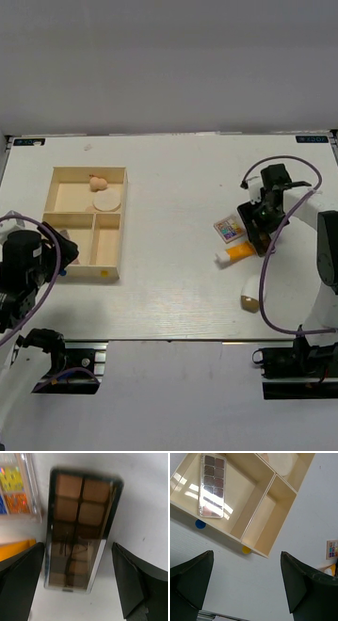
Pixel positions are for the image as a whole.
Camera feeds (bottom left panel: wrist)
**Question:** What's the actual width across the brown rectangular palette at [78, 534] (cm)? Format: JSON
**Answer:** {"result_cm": 5.4}

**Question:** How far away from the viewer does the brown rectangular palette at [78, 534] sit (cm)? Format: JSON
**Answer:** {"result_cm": 13.6}

